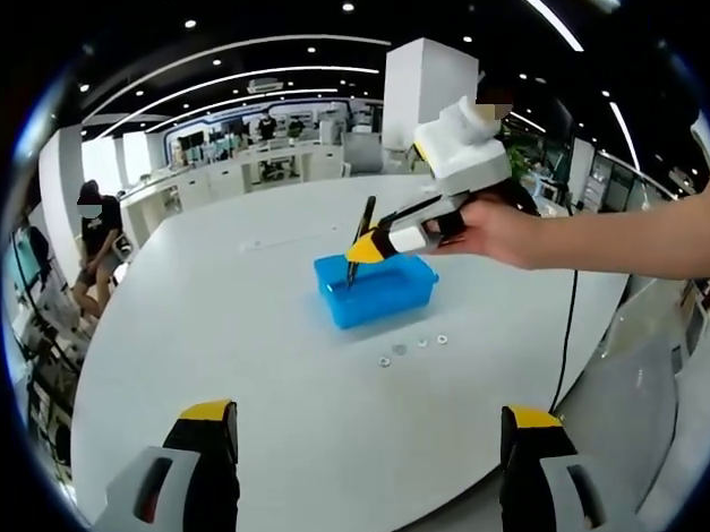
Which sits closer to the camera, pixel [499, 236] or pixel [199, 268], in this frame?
pixel [499, 236]
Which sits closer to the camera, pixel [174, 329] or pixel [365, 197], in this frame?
pixel [174, 329]
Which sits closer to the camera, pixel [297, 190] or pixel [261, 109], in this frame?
pixel [297, 190]
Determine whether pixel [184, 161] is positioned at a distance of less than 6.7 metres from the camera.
yes
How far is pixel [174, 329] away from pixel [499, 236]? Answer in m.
~0.487 metres
